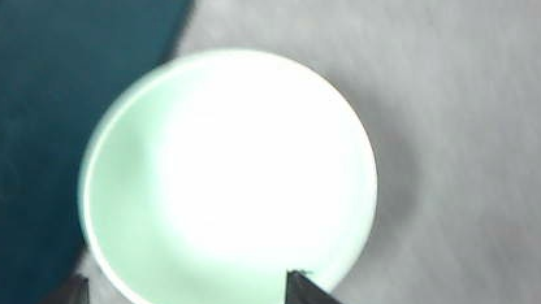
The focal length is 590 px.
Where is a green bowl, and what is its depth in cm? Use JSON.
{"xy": [229, 178], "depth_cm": 33.3}
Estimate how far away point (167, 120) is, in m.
0.328
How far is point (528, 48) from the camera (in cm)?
32.0
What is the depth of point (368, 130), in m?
0.323
